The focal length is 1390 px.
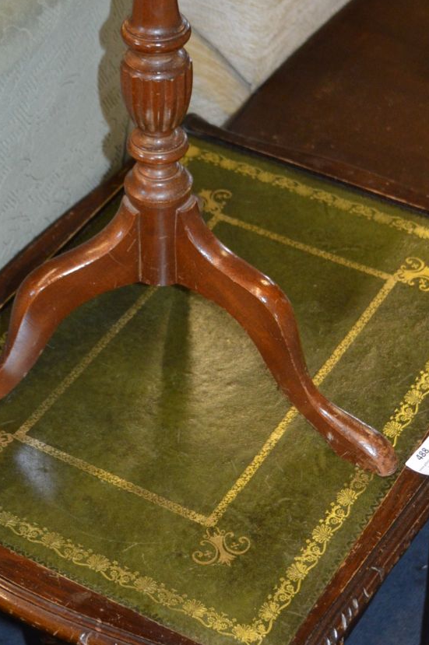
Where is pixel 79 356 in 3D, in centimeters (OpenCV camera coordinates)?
(-13, 3, 135)

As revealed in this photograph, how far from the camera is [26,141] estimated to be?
1436 mm

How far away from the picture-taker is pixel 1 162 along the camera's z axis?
4.62ft

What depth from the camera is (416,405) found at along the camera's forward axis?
1285 mm

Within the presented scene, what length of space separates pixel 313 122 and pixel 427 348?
1.72ft

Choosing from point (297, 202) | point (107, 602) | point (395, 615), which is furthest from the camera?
point (395, 615)

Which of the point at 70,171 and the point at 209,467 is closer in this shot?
the point at 209,467

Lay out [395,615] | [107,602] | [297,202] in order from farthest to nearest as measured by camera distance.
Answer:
[395,615], [297,202], [107,602]

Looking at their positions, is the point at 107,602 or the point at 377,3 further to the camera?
the point at 377,3

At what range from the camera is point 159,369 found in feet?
4.37

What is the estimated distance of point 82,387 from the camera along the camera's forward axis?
4.31ft

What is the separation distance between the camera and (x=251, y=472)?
48.6 inches

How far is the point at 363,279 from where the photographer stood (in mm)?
1415

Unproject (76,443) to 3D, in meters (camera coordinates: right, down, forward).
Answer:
(-0.12, 0.11, 1.26)

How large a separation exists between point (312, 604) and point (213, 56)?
3.26 ft

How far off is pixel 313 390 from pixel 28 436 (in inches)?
10.3

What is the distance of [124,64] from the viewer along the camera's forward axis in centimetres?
115

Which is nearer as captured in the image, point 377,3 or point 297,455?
point 297,455

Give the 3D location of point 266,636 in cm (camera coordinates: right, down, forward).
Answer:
(4, 25, 110)

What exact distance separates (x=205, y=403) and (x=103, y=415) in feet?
0.31

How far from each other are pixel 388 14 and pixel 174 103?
0.87 m

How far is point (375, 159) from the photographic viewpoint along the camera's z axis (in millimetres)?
1720

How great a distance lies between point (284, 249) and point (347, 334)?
0.14 m
